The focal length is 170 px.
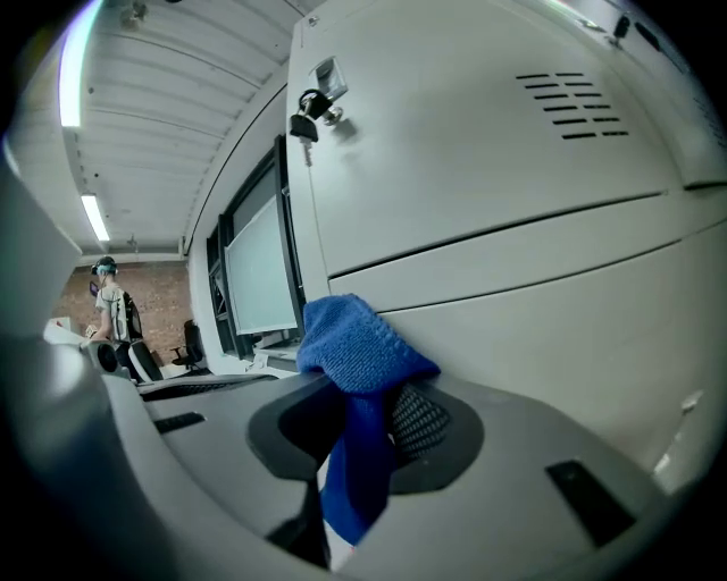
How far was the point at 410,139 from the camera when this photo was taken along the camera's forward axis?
3.47 inches

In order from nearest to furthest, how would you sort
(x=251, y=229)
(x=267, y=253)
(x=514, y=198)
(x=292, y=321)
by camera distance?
1. (x=514, y=198)
2. (x=292, y=321)
3. (x=267, y=253)
4. (x=251, y=229)

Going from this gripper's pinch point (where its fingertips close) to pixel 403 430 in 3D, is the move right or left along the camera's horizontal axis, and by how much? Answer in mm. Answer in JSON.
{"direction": "right", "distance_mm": 27}

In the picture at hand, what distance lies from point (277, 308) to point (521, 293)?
1.696m

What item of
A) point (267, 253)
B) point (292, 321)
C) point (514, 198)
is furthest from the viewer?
point (267, 253)

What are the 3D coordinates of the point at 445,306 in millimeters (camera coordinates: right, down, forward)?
(44, 12, 90)

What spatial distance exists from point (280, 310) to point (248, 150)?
1.757 meters

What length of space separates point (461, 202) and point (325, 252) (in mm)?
98

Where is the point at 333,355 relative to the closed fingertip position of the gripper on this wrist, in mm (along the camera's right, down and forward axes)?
(-10, -17, -23)

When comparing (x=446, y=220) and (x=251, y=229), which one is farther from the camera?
(x=251, y=229)

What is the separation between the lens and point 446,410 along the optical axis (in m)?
0.052

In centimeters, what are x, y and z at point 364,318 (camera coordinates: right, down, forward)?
(-0.1, 1.7, 8.8)

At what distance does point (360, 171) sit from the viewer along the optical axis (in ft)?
0.354

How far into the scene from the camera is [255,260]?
5.504 feet

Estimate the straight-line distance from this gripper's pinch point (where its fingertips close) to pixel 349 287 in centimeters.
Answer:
5.4

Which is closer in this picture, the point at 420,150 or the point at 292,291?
the point at 420,150

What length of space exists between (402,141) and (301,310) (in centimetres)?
126.2

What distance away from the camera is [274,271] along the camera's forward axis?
1.471m

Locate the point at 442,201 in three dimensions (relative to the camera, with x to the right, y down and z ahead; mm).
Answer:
(42, -47, 85)

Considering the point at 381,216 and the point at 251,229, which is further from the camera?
the point at 251,229

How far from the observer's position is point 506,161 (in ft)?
0.211

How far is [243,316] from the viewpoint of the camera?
77.78 inches

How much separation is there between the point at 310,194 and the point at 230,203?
9.734 feet

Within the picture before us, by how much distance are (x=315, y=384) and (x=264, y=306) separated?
6.197ft

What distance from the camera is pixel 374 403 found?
7.8cm

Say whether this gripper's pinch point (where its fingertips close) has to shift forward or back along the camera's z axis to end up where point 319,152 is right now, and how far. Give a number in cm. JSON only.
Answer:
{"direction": "forward", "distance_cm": 1.9}

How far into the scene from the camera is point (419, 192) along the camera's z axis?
91 millimetres
